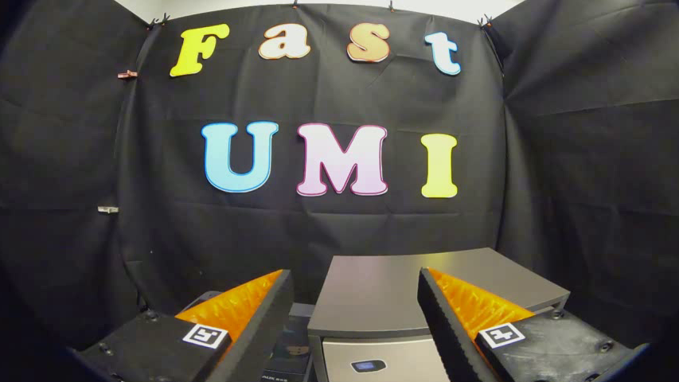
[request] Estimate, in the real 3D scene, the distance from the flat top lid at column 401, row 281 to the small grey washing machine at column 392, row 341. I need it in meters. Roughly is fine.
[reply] Close to 0.15 m.
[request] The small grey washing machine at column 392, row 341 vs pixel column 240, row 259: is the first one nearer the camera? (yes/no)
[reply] yes
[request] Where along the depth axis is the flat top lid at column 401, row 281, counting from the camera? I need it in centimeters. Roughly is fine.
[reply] The camera is 40 cm from the flat top lid at column 401, row 281.
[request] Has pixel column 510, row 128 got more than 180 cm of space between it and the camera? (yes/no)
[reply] no
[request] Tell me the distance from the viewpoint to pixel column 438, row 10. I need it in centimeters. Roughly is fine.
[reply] Depth: 92 cm.
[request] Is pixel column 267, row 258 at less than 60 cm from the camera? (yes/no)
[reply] no
